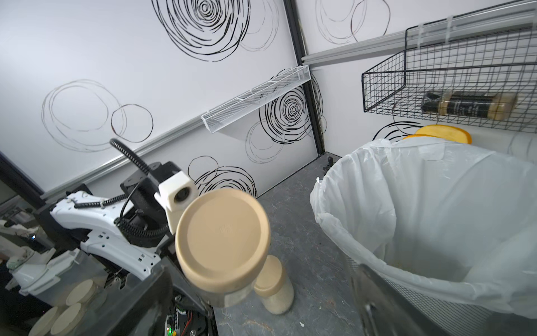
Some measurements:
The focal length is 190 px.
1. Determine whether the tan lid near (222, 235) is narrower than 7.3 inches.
Yes
